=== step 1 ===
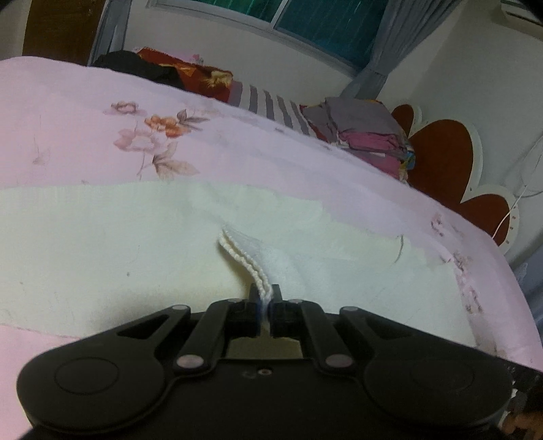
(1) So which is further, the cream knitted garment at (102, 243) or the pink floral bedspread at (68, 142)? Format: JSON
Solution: {"answer": "pink floral bedspread"}
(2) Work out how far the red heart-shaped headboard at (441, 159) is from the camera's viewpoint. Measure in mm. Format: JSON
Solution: {"answer_mm": 1190}
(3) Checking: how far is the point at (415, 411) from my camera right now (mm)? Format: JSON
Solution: {"answer_mm": 36}
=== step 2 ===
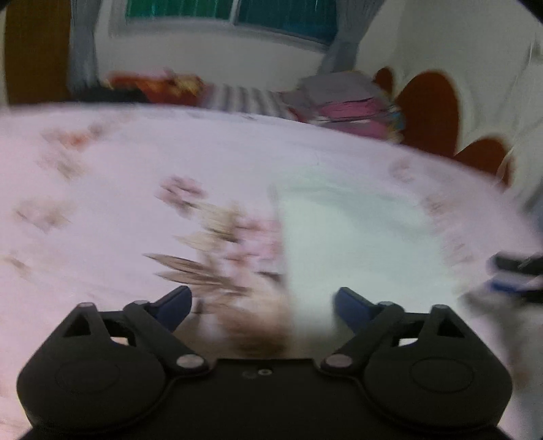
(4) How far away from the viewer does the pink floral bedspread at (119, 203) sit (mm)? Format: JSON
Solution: {"answer_mm": 221}
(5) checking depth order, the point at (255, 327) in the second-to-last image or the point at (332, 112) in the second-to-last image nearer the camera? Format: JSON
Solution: {"answer": "point at (255, 327) in the second-to-last image"}
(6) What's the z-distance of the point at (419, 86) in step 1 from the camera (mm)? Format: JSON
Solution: {"answer_mm": 1496}
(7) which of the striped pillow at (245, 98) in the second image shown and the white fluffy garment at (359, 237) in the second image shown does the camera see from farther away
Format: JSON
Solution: {"answer": "striped pillow"}
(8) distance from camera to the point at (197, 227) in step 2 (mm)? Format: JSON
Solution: {"answer_mm": 224}
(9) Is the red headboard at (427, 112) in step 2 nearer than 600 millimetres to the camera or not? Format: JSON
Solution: {"answer": false}
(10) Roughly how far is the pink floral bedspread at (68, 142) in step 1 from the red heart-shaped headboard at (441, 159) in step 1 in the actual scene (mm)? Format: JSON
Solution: {"answer_mm": 1632}
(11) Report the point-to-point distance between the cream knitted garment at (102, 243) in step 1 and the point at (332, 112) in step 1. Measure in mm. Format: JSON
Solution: {"answer_mm": 1546}
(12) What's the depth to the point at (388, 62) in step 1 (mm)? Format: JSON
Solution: {"answer_mm": 1382}
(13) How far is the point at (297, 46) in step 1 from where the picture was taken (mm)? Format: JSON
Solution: {"answer_mm": 1404}
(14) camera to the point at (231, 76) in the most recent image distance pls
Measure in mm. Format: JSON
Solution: {"answer_mm": 1544}
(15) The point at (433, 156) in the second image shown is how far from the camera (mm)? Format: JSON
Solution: {"answer_mm": 1081}
